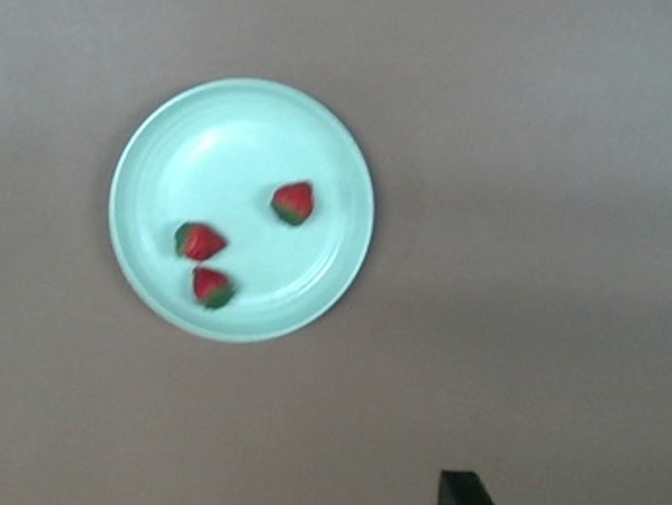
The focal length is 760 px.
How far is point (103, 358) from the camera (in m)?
0.614
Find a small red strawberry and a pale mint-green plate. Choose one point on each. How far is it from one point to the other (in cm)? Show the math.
Small red strawberry: pixel (201, 241), depth ≈ 57.6 cm
Pale mint-green plate: pixel (208, 158), depth ≈ 58.6 cm
Difference in the image plane ≈ 6.5 cm
Depth difference = 58.6 - 57.6 = 1.0 cm
Total distance = sqrt(difference in the image plane^2 + depth difference^2) = sqrt(6.5^2 + 1.0^2) = 6.6 cm
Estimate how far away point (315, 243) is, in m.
0.594
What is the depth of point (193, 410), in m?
0.622
